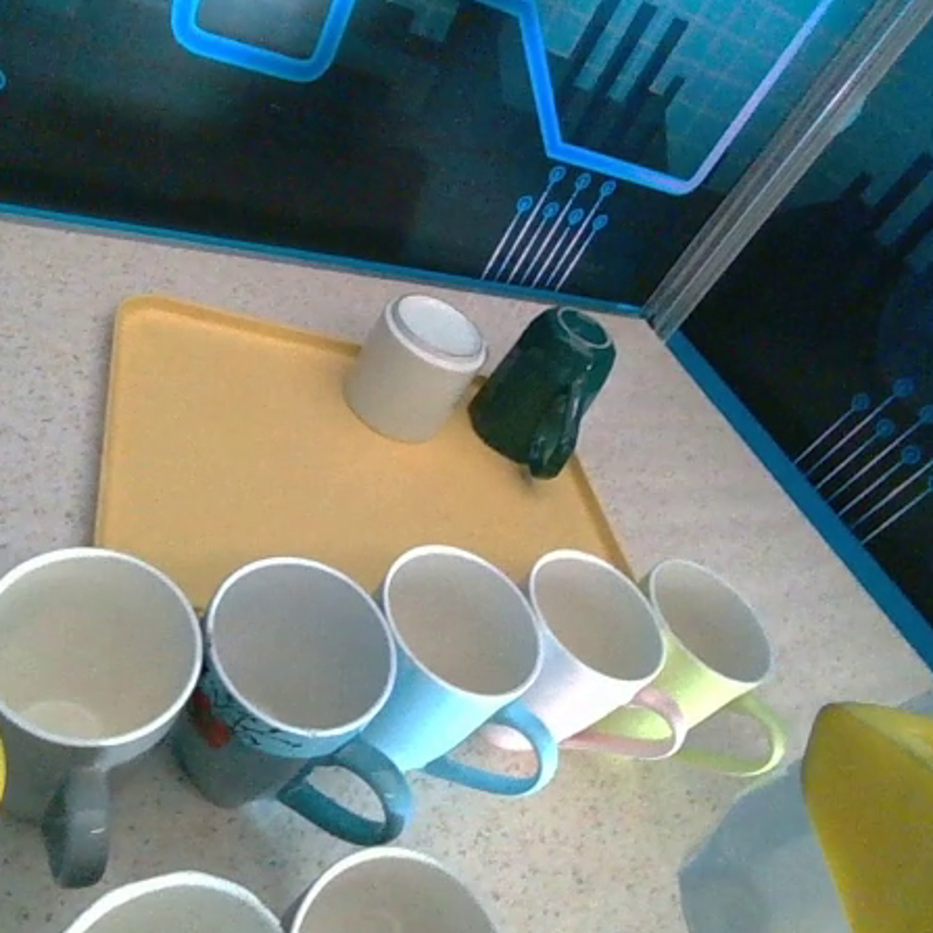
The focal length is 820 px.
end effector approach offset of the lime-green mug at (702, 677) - 26 cm.
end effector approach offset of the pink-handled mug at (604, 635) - 29 cm.
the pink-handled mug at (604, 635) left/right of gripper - Right.
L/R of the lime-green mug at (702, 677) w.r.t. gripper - Right.
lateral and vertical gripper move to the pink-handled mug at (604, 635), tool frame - 11 cm to the right / 23 cm down.
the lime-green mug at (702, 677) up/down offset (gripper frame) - 23 cm down.
